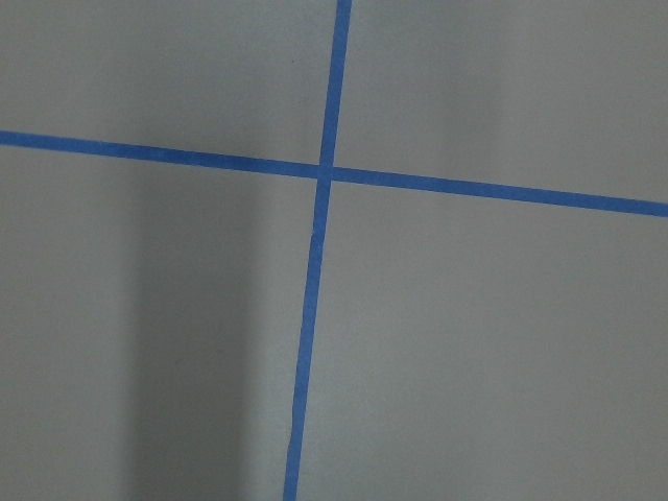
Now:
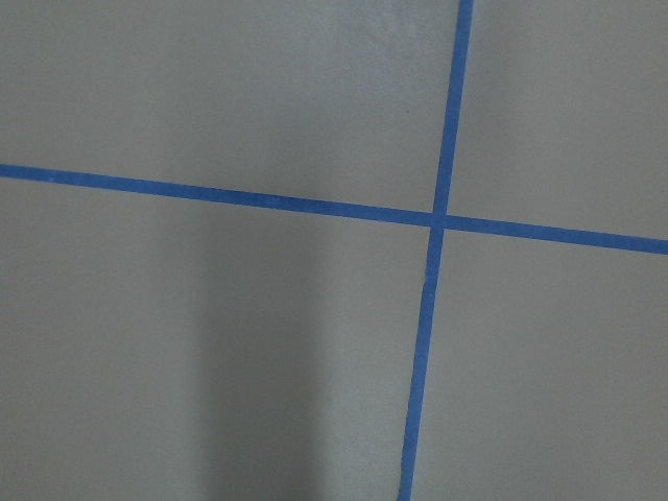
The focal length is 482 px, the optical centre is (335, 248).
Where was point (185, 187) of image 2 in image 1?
[65, 139]
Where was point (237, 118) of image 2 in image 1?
[117, 66]
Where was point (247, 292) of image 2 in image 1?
[134, 247]
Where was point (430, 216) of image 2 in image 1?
[317, 168]
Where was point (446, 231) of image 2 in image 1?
[332, 182]
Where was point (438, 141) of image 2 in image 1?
[324, 92]
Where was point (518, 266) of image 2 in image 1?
[403, 218]
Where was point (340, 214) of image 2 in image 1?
[226, 166]
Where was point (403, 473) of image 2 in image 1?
[294, 422]
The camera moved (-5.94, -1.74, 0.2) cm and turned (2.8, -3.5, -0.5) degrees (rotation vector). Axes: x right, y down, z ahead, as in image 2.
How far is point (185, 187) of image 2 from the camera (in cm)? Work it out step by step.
Same point in image 1: (65, 139)
Lens distortion: small
Without the rotation = (65, 139) rotated by (-2.8, 3.5, 0.5) degrees = (106, 164)
Disparity in x = 106 − 185 = -79 px
Pixels from centre = 106 − 335 = -229 px
Depth = (focal length × move right − pixels from centre × move ahead) ÷ disparity = (482 × (-5.94) − (-229) × 0.2) ÷ (-79) = (-2863.08 − (-45.8)) ÷ (-79) = -2817.28 ÷ (-79) = 35.7 cm
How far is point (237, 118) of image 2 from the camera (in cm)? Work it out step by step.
Same point in image 1: (117, 66)
Lens distortion: small
Without the rotation = (117, 66) rotated by (-2.8, 3.5, 0.5) degrees = (156, 95)
Disparity in x = 156 − 237 = -81 px
Pixels from centre = 156 − 335 = -179 px
Depth = (focal length × move right − pixels from centre × move ahead) ÷ disparity = (482 × (-5.94) − (-179) × 0.2) ÷ (-81) = (-2863.08 − (-35.8)) ÷ (-81) = -2827.28 ÷ (-81) = 34.9 cm
